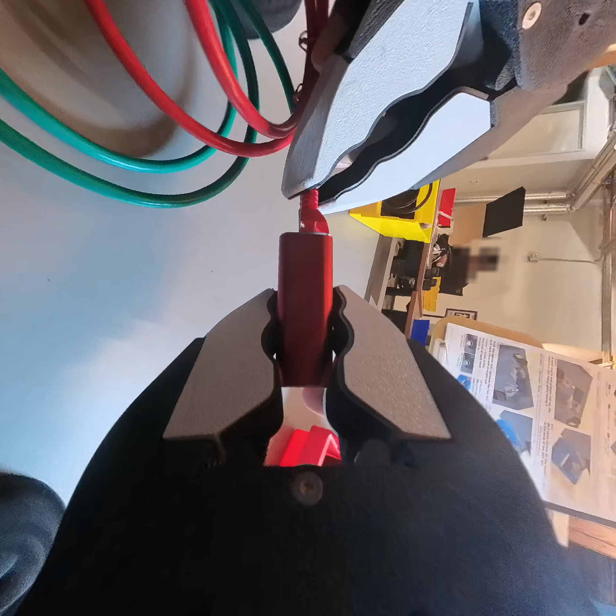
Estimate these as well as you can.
Is the spot at (333, 352) nearer the camera than the spot at (408, 573) is? Write 1 for yes and 0 for no. Answer: 0
Is the spot at (613, 49) at less than 1 m from the camera? Write 1 for yes and 0 for no. Answer: 0
How far away does the spot at (547, 293) sit from the point where this was shot, in m? Tell me briefly. Answer: Looks like 3.988 m.
Depth of the spot at (87, 50) from the viewer, in m? Tell me briefly. Answer: It's about 0.109 m away.
